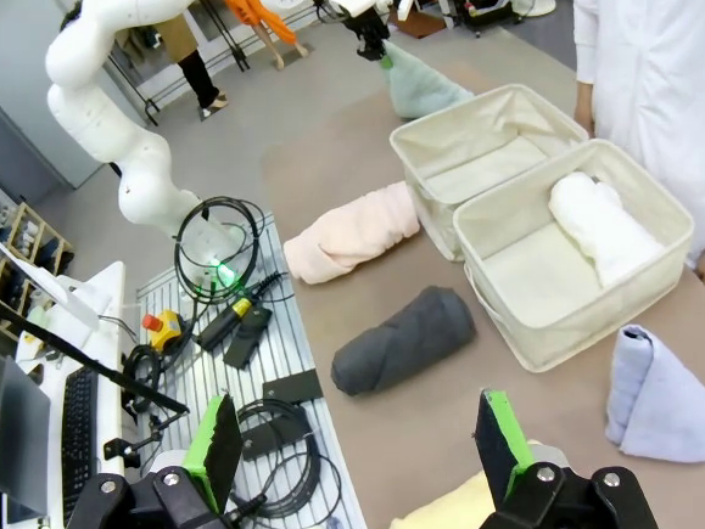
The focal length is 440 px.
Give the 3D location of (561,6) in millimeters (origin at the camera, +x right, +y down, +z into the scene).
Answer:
(1563, -1960, 2675)

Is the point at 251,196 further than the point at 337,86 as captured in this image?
No

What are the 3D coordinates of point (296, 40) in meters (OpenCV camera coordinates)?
(-0.479, -1.890, 3.394)

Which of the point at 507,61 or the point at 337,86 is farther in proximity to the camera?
the point at 337,86

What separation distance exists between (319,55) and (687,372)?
3552 mm

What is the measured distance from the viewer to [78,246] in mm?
3227

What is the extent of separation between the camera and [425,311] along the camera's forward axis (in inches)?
23.40

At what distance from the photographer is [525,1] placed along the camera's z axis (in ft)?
8.85

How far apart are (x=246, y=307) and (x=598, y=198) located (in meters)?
0.76

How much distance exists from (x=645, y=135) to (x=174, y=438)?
1.09m

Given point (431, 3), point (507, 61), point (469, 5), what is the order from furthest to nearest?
point (431, 3)
point (469, 5)
point (507, 61)

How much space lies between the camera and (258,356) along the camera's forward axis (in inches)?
36.66

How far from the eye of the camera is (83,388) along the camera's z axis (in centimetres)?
96.8

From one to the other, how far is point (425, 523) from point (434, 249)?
44.3cm

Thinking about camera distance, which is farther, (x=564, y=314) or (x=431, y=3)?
(x=431, y=3)

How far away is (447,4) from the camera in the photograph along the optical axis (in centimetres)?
279.0

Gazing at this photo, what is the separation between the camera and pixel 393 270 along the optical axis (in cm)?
74.7

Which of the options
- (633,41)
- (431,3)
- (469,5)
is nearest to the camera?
(633,41)

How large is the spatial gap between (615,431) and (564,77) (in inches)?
91.96

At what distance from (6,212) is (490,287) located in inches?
139.59

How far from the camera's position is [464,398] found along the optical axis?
1.899ft

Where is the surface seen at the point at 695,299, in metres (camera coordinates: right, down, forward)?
(0.504, 0.049, 0.510)

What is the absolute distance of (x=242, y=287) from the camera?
1049 millimetres
